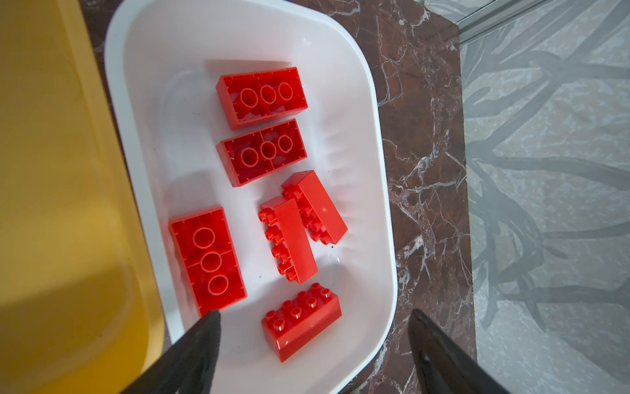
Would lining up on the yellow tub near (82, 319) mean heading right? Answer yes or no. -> no
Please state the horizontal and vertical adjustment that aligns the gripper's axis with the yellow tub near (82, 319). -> left: 13.3 cm, down: 2.9 cm
